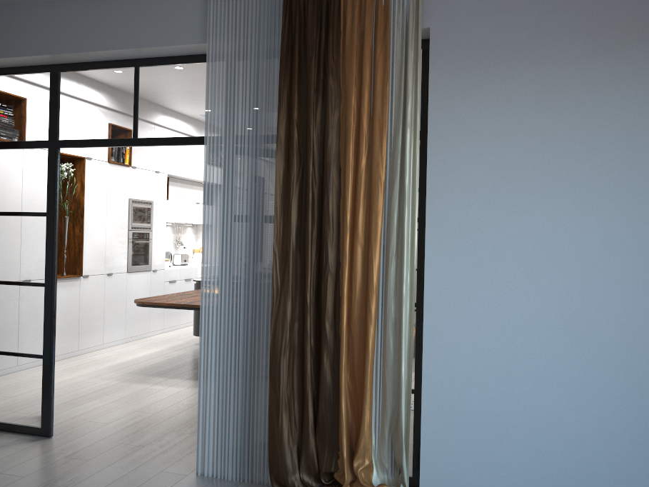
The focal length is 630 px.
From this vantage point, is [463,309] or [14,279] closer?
[463,309]

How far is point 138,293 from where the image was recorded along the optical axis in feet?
29.0

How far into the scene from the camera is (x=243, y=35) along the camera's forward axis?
3880 millimetres

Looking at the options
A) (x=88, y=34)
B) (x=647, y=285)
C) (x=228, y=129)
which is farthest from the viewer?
(x=88, y=34)

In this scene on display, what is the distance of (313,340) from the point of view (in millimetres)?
3696

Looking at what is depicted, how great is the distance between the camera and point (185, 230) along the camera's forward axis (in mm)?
11128

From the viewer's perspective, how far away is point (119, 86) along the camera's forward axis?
4.41 metres

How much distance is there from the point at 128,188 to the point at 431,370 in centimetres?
608

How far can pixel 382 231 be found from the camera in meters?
3.61

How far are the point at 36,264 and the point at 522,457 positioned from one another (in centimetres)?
353

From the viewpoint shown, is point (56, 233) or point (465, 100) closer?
point (465, 100)

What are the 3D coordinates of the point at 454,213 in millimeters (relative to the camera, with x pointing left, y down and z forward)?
(-728, -170, 3553)

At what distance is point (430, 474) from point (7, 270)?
10.9ft

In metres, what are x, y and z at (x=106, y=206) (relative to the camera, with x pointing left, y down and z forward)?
(2.79, -0.48, 8.07)

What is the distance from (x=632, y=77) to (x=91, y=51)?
10.9 ft

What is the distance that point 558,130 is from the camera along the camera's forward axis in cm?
340

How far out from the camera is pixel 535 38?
3429 millimetres

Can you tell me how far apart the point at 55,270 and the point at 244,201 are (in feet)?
5.49

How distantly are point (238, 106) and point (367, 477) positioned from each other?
2.31 m

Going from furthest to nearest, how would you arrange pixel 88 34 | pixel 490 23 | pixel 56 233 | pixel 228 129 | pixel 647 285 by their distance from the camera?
1. pixel 56 233
2. pixel 88 34
3. pixel 228 129
4. pixel 490 23
5. pixel 647 285

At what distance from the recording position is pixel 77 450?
4313 millimetres

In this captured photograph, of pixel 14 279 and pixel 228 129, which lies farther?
pixel 14 279

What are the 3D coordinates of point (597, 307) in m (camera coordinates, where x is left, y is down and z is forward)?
(-1.44, 0.34, 3.35)
